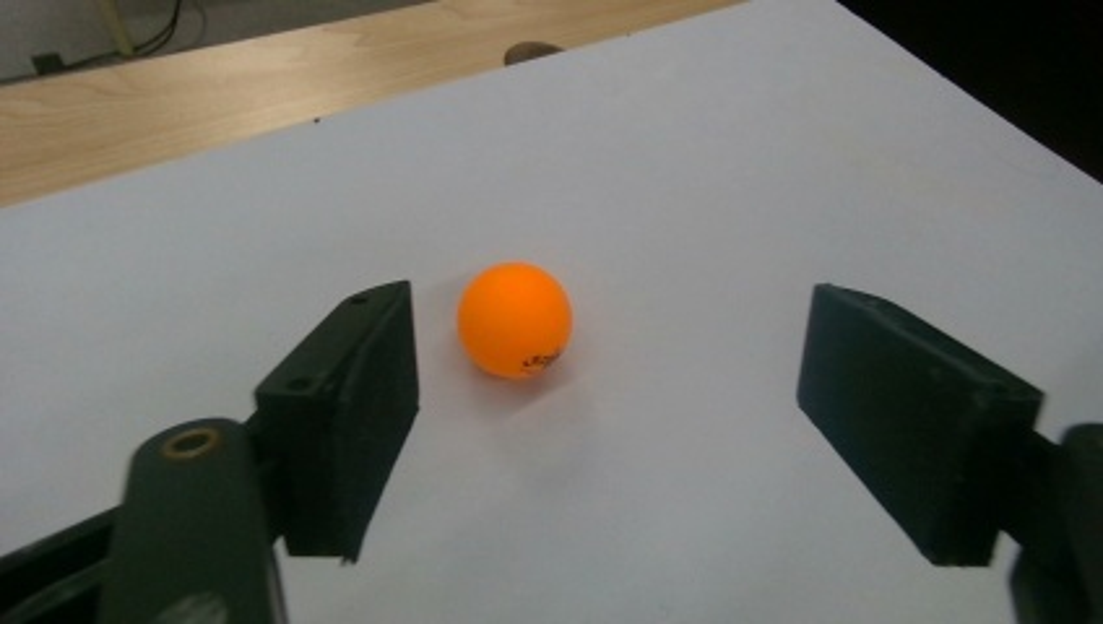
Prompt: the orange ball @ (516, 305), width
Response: About 0.038 m, judging by the image.

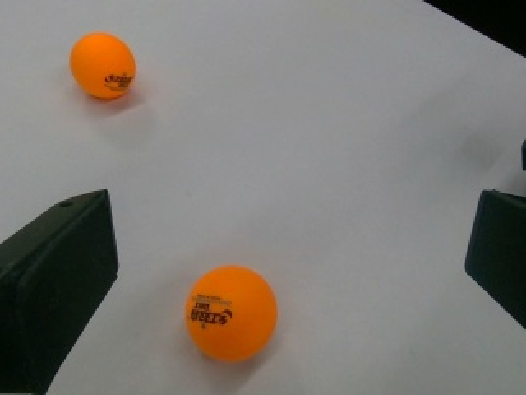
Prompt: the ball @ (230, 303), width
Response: About 0.037 m, judging by the image.

